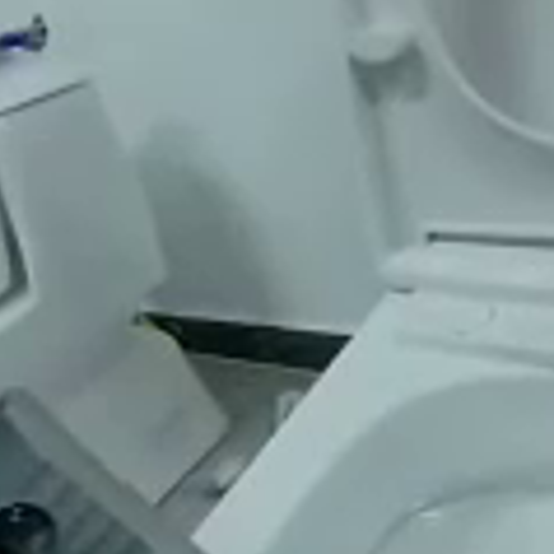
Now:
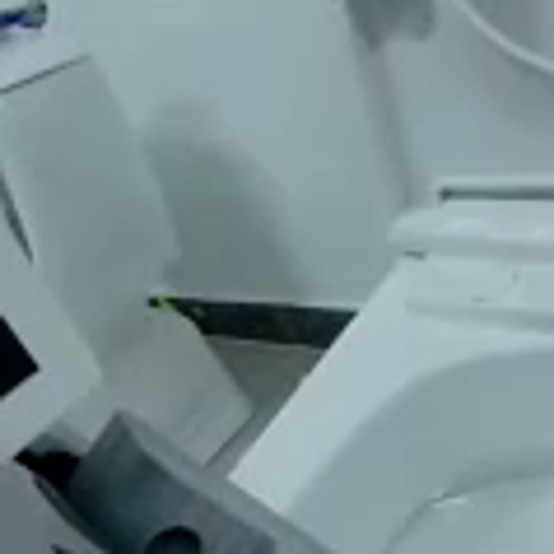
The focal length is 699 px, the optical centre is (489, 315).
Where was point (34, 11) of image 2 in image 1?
[36, 34]
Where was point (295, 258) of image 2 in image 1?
[275, 281]
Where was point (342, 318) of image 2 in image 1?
[326, 343]
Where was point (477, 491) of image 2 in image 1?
[452, 504]
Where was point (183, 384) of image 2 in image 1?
[163, 399]
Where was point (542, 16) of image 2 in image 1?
[523, 86]
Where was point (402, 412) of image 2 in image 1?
[389, 432]
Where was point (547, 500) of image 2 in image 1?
[514, 514]
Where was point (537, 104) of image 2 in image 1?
[516, 164]
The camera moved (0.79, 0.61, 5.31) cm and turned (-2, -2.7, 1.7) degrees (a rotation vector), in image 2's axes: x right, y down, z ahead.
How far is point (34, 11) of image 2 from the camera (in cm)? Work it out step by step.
Match in image 1: (36, 34)
Lens distortion: too large to triangulate
Depth by eye ≈ 81.1 cm
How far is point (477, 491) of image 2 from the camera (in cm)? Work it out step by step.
Match in image 1: (452, 504)
Lens distortion: small
Corrected for the turn = (452, 504) rotated by (2, 2.7, -1.7) degrees = (490, 478)
Parallax in x = 490 - 477 = 13 px
Pixels from centre = 490 - 489 = 1 px
Depth = (focal length × move right - pixels from centre × move ahead) / parallax = (699 × 0.79 - 1 × 5.31) / 13 = (552.21 - 5.31) / 13 = 546.9 / 13 = 42.1 cm
